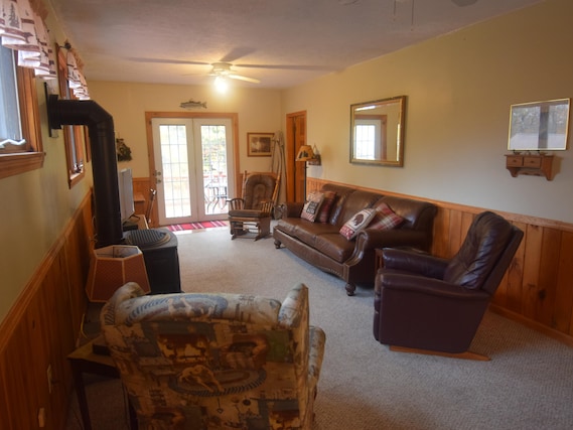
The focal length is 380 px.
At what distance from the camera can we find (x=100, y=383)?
2.41m

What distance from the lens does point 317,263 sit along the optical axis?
4.37 m

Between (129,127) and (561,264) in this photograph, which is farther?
(129,127)

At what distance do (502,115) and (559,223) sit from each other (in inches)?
39.8

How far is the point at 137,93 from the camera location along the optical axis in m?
6.69

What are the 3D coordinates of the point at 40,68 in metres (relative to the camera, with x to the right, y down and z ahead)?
(-1.23, -0.73, 1.91)

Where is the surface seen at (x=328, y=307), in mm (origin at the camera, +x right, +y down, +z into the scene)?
(390, 855, 3558)

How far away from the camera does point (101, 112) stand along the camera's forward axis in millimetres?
2808

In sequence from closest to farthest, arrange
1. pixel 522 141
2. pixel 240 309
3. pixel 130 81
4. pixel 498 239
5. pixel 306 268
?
pixel 240 309 < pixel 498 239 < pixel 522 141 < pixel 306 268 < pixel 130 81

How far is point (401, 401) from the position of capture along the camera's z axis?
226 centimetres

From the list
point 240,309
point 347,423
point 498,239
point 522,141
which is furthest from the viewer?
point 522,141

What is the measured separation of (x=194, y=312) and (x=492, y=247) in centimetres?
210

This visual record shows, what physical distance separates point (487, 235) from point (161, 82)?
5868 mm

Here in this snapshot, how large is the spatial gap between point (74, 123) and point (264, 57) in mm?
2711

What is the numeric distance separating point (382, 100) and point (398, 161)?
0.82 metres

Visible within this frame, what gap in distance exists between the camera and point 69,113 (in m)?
2.61

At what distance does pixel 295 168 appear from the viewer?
763 centimetres

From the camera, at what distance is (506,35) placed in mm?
3221

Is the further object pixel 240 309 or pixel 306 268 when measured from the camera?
pixel 306 268

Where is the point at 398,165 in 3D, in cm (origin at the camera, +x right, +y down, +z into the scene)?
(132, -58, 457)

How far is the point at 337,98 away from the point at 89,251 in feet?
13.1

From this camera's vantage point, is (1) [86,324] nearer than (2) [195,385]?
No

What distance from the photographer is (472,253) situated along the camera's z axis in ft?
9.15
